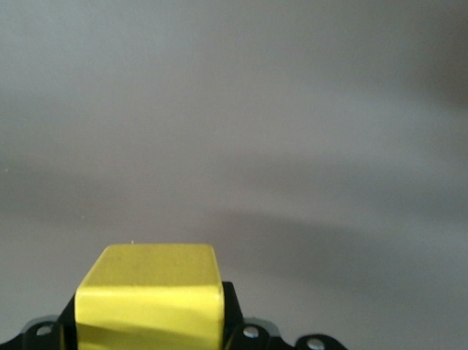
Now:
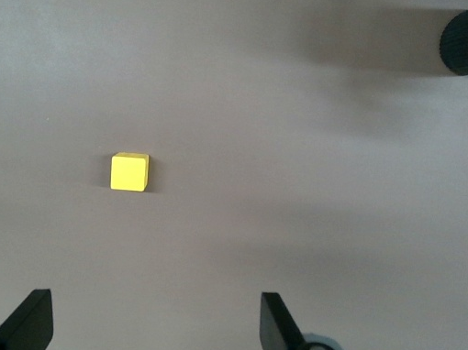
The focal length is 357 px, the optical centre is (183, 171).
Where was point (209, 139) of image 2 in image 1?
[256, 219]
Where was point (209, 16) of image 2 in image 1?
[272, 16]
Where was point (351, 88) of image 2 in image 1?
out of view
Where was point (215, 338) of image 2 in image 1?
out of view
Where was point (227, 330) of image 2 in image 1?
out of view
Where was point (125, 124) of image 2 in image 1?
[121, 185]
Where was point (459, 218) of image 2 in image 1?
out of view
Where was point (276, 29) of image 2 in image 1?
[391, 43]
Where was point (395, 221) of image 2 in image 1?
out of view
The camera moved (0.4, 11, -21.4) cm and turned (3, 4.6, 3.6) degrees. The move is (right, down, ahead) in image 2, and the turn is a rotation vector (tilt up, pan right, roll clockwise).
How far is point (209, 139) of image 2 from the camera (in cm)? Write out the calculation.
In image 1: (256, 219)
Lens distortion: small
Without the rotation = (256, 219) rotated by (-3, -4.6, -3.6) degrees = (230, 234)
Disparity in y = 234 − 139 = 95 px
Pixels from centre = 234 − 171 = 63 px
Depth = (focal length × move down − pixels from centre × move ahead) / disparity = (357 × 11 − 63 × (-21.4)) / 95 = (3927 − (-1348.2)) / 95 = 5275.2 / 95 = 55.5 cm
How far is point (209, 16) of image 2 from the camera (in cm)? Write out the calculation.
In image 1: (272, 16)
Lens distortion: small
Without the rotation = (272, 16) rotated by (-3, -4.6, -3.6) degrees = (232, 36)
Disparity in x = 232 − 209 = 23 px
Pixels from centre = 232 − 183 = 49 px
Depth = (focal length × move right − pixels from centre × move ahead) / disparity = (357 × 0.4 − 49 × (-21.4)) / 23 = (142.8 − (-1048.6)) / 23 = 1191.4 / 23 = 51.8 cm
